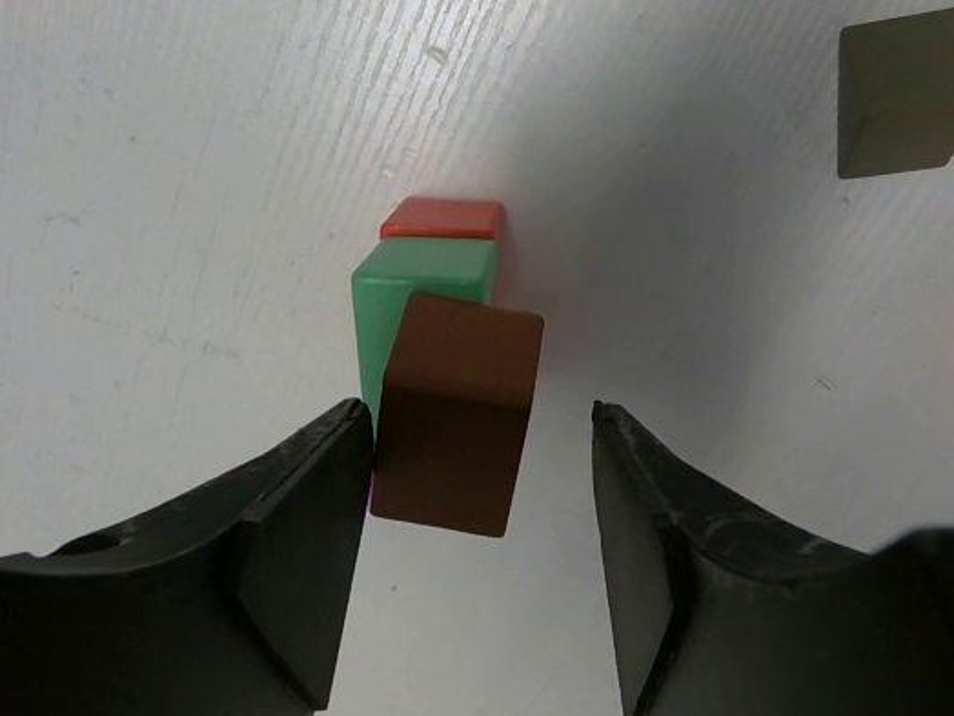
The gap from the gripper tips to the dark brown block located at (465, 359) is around 0.5 inches.
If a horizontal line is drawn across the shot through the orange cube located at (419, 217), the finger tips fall below it.
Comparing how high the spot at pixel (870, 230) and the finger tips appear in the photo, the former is higher.
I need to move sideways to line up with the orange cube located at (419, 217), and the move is 0.7 inches to the left.
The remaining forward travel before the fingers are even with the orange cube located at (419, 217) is 2.5 inches.
